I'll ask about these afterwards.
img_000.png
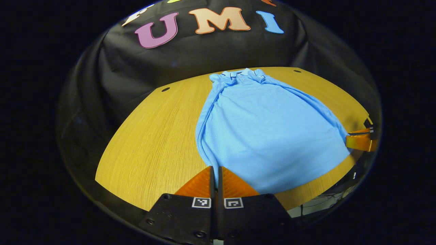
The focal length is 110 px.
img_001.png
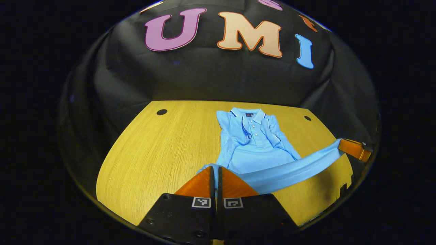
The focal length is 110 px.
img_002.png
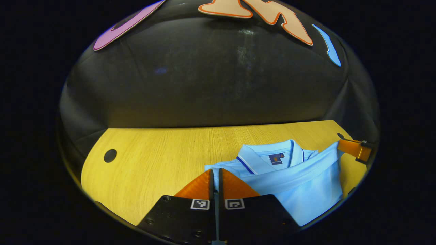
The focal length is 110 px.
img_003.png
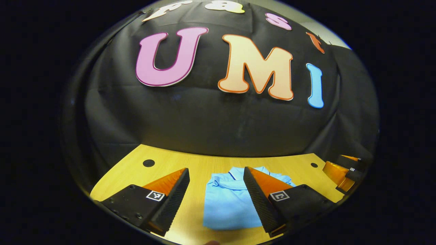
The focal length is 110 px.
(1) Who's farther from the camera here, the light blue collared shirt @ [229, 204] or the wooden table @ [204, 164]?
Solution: wooden table
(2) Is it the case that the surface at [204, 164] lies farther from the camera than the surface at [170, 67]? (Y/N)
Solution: Y.
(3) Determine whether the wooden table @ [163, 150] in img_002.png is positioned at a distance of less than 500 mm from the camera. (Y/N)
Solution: Y.
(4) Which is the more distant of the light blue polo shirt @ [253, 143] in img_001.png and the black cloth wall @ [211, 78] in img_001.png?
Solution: black cloth wall
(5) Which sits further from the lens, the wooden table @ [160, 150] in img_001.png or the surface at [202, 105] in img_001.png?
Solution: surface at [202, 105] in img_001.png
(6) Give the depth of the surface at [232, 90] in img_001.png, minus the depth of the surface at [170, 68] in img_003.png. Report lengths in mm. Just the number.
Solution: 215
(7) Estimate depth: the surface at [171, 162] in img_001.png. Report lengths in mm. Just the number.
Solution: 268
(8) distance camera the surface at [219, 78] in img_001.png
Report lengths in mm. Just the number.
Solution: 483
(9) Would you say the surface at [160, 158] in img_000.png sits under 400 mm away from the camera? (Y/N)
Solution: Y.
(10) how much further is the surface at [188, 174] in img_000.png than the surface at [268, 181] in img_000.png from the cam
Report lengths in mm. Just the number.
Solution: 34
